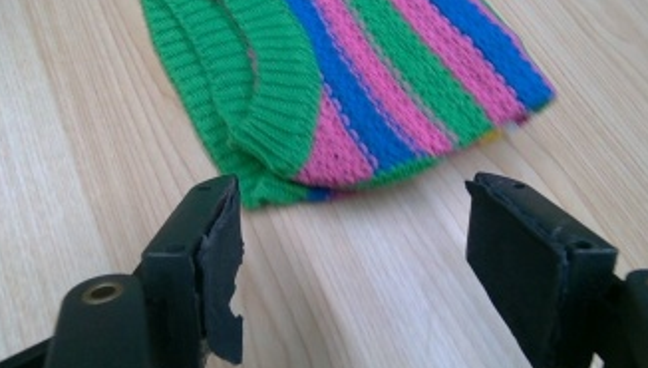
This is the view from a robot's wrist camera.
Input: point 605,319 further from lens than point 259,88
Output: No
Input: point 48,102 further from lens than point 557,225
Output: Yes
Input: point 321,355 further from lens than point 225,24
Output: No
